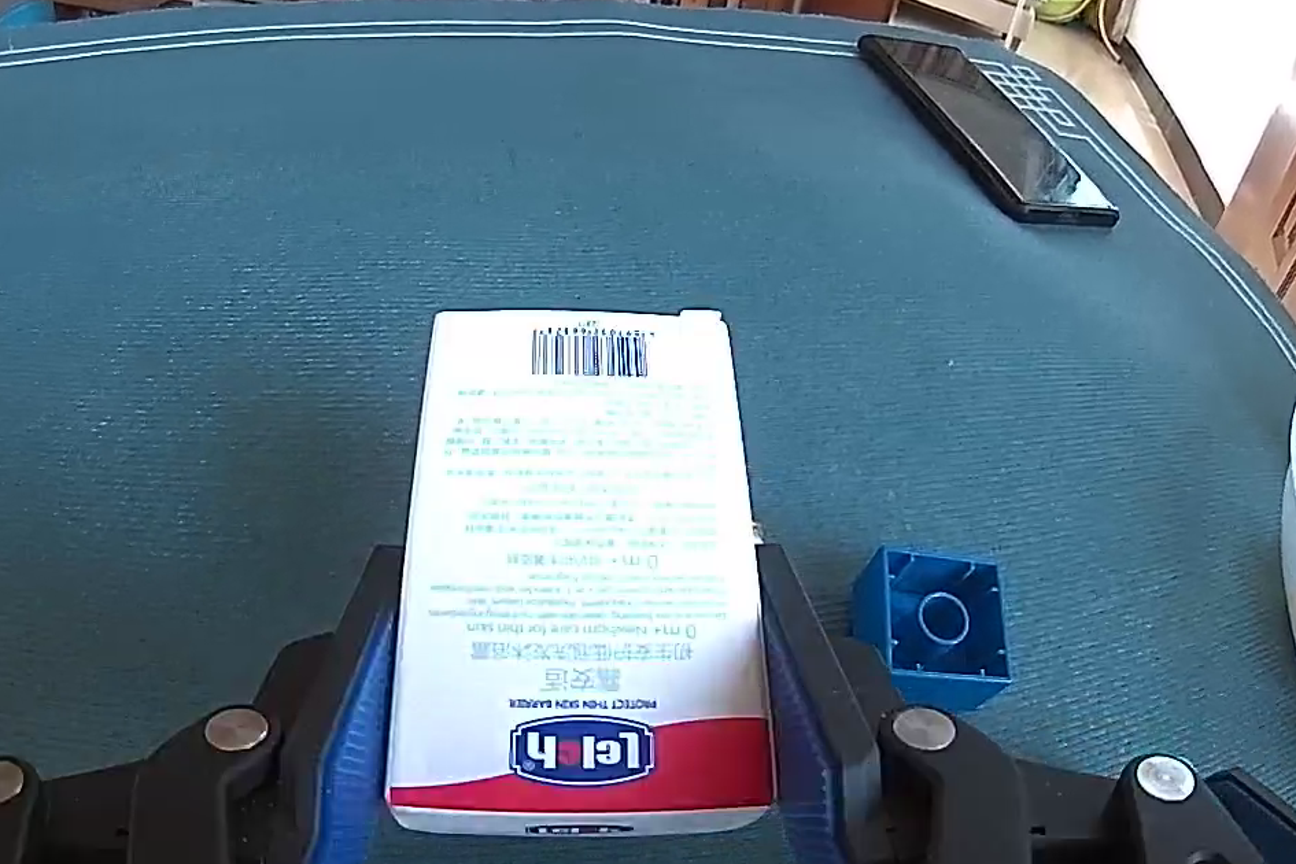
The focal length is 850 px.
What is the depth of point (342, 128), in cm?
31.5
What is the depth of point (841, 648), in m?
0.092
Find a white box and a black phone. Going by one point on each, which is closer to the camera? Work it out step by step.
White box: at (580, 683), depth ≈ 9.5 cm
Black phone: at (1007, 151), depth ≈ 35.8 cm
Compare the depths: 9.5 < 35.8
Closer: white box
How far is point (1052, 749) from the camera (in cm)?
15.9
